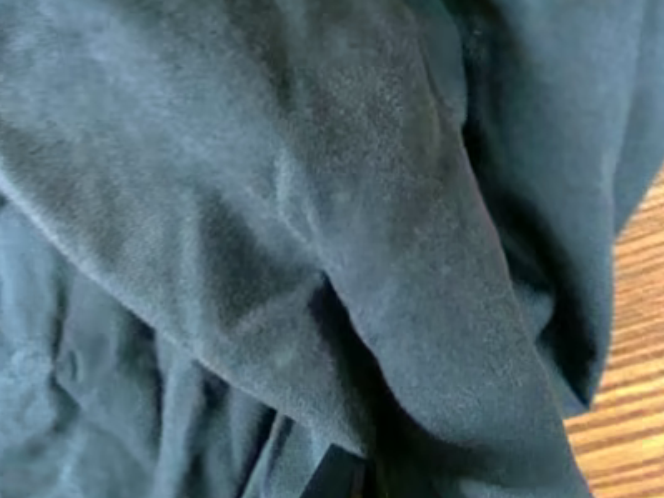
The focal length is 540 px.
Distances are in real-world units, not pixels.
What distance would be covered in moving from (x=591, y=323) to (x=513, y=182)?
0.043 metres

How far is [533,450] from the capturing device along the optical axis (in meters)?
0.099

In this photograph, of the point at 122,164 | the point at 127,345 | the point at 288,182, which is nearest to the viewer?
the point at 288,182

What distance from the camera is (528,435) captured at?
0.323 ft

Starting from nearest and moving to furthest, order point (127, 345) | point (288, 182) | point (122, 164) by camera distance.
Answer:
1. point (288, 182)
2. point (122, 164)
3. point (127, 345)

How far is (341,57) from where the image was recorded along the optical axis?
13.0 cm

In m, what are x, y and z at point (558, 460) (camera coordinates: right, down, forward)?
(0.044, 0.041, 0.101)

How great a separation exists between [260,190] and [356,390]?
55 mm

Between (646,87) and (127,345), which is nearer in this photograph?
(646,87)

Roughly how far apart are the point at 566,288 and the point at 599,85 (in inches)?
2.09

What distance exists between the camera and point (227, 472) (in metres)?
0.174

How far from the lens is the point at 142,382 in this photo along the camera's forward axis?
192 mm

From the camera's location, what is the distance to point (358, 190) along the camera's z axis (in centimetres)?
12.0

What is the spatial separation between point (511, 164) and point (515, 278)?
30 mm

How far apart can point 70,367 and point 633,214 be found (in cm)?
18.8

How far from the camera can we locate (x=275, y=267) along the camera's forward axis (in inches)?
5.48

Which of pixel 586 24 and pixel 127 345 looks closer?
pixel 586 24

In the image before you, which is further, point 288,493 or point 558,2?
point 288,493

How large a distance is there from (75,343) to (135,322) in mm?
23

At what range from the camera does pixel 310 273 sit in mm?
135

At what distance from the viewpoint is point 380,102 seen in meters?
0.124

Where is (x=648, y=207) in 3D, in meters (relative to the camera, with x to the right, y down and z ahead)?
(0.089, -0.012, 0.145)

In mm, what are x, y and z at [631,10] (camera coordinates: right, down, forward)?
(78, -62, 135)
